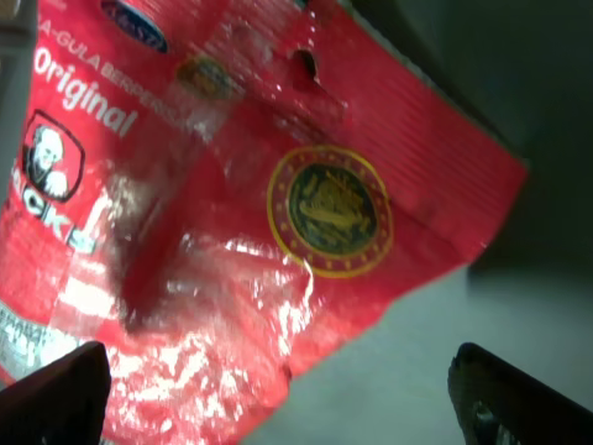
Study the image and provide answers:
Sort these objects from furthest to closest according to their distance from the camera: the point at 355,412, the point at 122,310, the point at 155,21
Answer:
1. the point at 355,412
2. the point at 122,310
3. the point at 155,21

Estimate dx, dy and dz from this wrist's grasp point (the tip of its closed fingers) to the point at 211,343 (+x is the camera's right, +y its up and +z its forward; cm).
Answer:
(-1.6, 0.3, 0.8)

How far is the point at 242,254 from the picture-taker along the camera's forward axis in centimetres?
9.3

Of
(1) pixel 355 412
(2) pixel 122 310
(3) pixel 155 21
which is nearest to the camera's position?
(3) pixel 155 21

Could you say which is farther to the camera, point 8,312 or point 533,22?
point 8,312

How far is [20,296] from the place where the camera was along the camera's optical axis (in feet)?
0.343

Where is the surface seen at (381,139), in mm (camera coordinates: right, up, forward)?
(18, 18, 89)

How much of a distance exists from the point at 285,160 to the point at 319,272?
0.086 feet

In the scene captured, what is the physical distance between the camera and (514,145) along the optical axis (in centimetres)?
9.5

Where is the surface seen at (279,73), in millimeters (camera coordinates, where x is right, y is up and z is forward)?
(-4, 32, 86)

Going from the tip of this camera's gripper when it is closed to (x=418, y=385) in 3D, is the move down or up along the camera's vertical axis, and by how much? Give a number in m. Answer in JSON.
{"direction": "down", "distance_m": 0.018}

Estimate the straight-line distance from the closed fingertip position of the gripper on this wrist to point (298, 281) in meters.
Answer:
0.022

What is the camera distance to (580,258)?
0.339ft

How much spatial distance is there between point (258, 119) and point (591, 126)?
0.240 ft

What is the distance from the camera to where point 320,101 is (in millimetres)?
87

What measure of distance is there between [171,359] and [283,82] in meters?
0.077

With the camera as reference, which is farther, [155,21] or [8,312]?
[8,312]

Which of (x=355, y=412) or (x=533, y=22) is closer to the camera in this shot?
(x=533, y=22)

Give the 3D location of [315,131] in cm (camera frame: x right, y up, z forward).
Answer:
(0.4, 2.0, 8.8)

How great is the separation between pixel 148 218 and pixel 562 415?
8.6 cm

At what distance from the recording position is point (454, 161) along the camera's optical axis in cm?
9.2

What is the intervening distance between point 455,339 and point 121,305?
0.094 metres

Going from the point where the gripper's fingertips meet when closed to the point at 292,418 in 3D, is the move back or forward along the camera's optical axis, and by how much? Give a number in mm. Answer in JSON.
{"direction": "forward", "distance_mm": 50}

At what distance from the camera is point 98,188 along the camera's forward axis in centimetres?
8.9

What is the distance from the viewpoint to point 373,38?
0.085 metres

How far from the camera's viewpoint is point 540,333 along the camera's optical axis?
0.114 m

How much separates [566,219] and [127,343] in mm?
115
